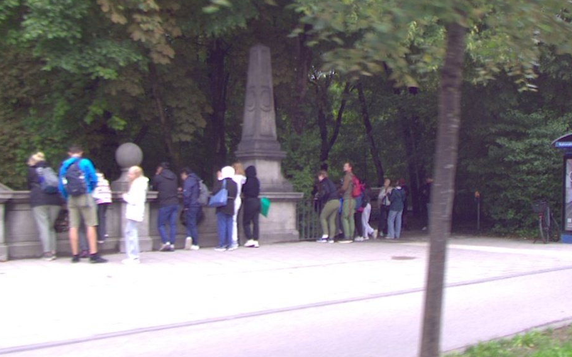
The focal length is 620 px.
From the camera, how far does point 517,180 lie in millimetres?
16649

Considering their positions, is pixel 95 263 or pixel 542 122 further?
pixel 542 122

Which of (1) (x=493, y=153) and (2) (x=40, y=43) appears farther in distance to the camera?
(1) (x=493, y=153)

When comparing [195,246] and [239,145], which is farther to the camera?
[239,145]

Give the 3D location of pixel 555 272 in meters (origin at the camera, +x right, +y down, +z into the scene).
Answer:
(3.85, 1.30, 8.80)

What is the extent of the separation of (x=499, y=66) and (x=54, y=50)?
8.37 m

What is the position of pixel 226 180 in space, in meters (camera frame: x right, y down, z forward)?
(-1.10, 0.03, 11.80)

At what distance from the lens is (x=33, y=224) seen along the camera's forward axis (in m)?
10.4

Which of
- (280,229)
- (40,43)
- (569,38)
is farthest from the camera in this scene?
(280,229)

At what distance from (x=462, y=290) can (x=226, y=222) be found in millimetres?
5591

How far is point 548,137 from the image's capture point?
15.9 m

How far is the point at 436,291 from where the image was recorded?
7.14m

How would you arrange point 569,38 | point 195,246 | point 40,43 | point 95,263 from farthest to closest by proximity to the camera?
point 195,246, point 40,43, point 95,263, point 569,38

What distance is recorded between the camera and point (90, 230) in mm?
9830

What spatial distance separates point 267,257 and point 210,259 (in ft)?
3.39

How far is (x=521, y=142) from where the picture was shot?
53.8 ft

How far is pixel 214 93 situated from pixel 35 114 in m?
4.62

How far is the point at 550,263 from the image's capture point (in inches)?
386

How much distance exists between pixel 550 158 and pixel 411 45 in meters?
13.6

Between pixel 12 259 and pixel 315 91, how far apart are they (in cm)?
848

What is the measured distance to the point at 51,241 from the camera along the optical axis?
33.5 feet

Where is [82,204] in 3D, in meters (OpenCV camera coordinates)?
(-3.17, 0.39, 9.81)

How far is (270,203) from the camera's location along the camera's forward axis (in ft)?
42.9
